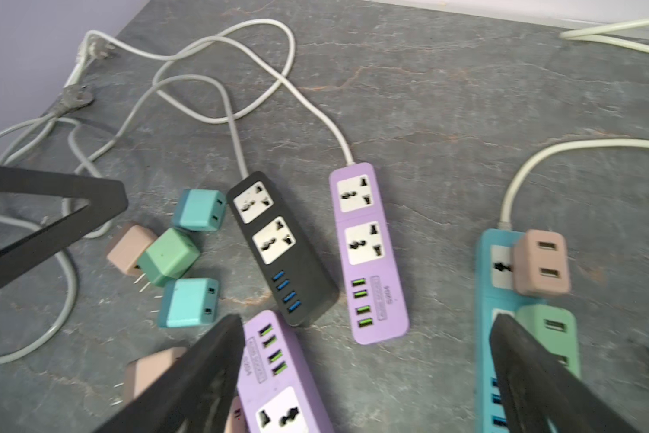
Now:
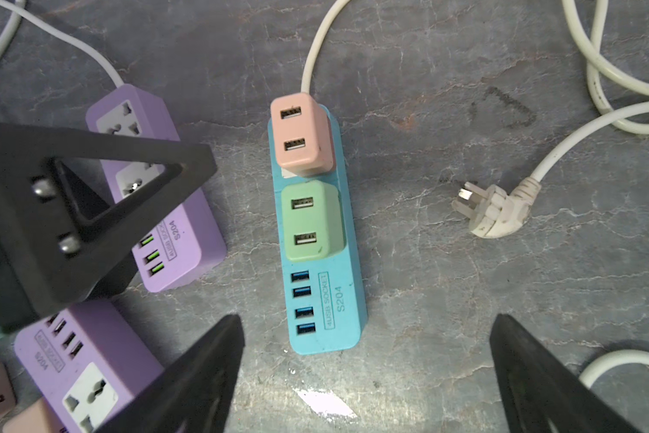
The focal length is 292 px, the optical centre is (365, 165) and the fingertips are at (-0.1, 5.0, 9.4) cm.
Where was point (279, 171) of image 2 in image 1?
[489, 278]
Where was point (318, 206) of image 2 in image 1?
[571, 334]
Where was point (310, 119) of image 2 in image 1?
[563, 257]
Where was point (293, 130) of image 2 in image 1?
[548, 261]
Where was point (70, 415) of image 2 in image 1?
[259, 430]
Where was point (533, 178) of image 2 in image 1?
out of view
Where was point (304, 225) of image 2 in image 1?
[557, 346]
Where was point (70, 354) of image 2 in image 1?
[273, 370]
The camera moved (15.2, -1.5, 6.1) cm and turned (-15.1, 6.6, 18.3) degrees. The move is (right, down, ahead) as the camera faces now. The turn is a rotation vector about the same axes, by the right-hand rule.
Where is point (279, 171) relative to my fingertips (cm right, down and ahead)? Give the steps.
Same point in image 1: (489, 278)
Lens distortion: small
Without the rotation = (489, 278) rotated by (15.1, -6.6, -18.3) degrees = (461, 159)
Parallax in x = 461 - 279 = 182 px
Pixels from centre = 461 - 365 = 96 px
Depth = (focal length * move right - pixels from centre * move ahead) / parallax = (292 * 15.2 - 96 * 6.1) / 182 = (4438.4 - 585.6) / 182 = 3852.8 / 182 = 21.2 cm
Right of the camera = (x - centre x) * depth / focal length = (279 - 365) * 21.2 / 292 = -6.2 cm
Down from the camera = (y - centre y) * depth / focal length = (171 - 165) * 21.2 / 292 = 0.4 cm
From the fingertips = (right, down, depth) - fingertips = (-6.2, 0.4, 21.2) - (-0.1, 5.0, 9.4) = (-6.1, -4.6, 11.8) cm
Would the fingertips close on that exact spot? no
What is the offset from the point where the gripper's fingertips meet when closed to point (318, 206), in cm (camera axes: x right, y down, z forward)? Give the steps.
Same point in image 1: (571, 334)
Lens distortion: small
Without the rotation = (571, 334) rotated by (15.1, -6.6, -18.3) degrees = (536, 181)
Parallax in x = 536 - 318 = 218 px
Pixels from centre = 536 - 365 = 171 px
Depth = (focal length * move right - pixels from centre * move ahead) / parallax = (292 * 15.2 - 171 * 6.1) / 218 = (4438.4 - 1043.1) / 218 = 3395.3 / 218 = 15.6 cm
Right of the camera = (x - centre x) * depth / focal length = (318 - 365) * 15.6 / 292 = -2.5 cm
Down from the camera = (y - centre y) * depth / focal length = (206 - 165) * 15.6 / 292 = 2.2 cm
From the fingertips = (right, down, depth) - fingertips = (-2.5, 2.2, 15.6) - (-0.1, 5.0, 9.4) = (-2.4, -2.8, 6.2) cm
Would the fingertips close on that exact spot? no
